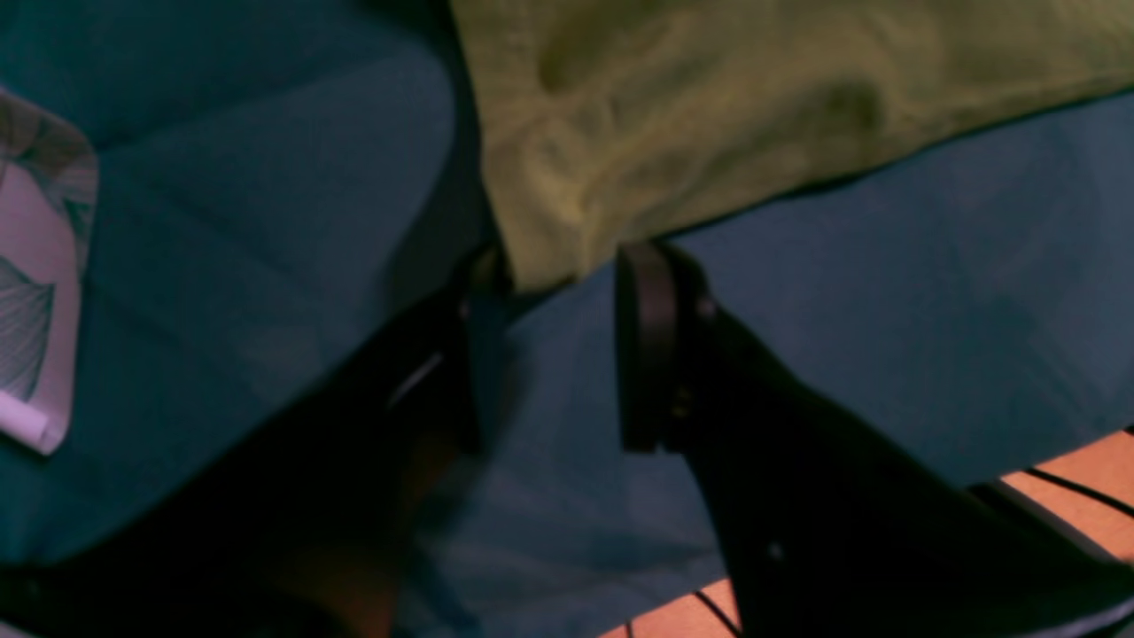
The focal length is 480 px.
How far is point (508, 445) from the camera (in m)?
0.15
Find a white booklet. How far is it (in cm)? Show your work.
Pixel: (49, 165)
Edge pixels: (48, 114), (48, 454)
Apparent span = 454 - 114 = 340 px
Real span ≈ 10.3 cm
Distance = focal length · real span / apparent span = 480 · 10.3 / 340 = 14.5 cm
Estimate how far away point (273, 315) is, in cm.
14.6
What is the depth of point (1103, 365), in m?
0.15
